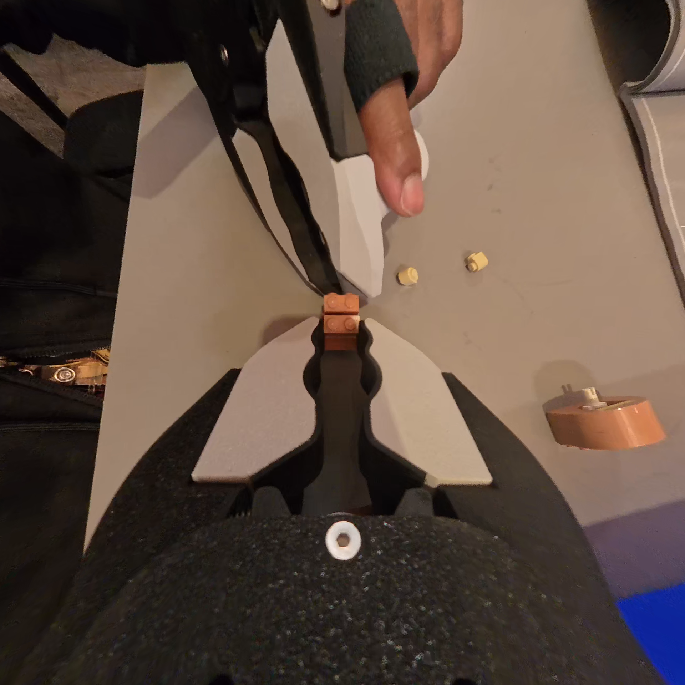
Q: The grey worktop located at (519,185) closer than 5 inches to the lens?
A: No.
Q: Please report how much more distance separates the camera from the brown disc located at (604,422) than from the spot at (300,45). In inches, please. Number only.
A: 1.5
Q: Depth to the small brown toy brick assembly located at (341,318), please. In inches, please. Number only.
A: 5.1
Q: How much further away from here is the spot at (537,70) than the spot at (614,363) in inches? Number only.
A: 1.5
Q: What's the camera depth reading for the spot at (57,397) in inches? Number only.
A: 6.6
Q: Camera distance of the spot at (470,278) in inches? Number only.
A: 6.5
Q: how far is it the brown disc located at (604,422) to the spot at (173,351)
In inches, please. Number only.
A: 8.3
